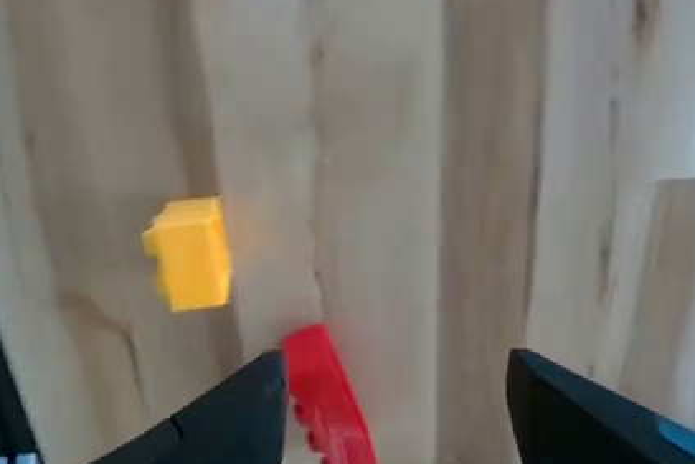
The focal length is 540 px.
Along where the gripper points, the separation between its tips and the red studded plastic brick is 3.5 in.
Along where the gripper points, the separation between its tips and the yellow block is 3.1 in.
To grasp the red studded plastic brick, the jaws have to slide left.
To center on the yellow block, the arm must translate left.
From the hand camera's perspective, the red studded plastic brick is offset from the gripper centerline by 2.8 in down.
